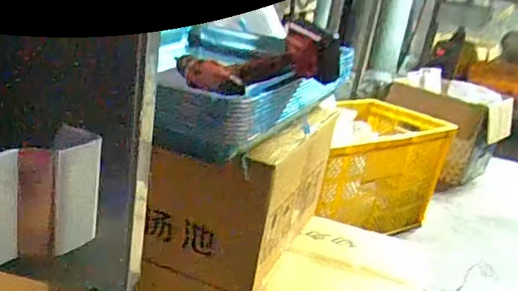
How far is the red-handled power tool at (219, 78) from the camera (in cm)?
79.4
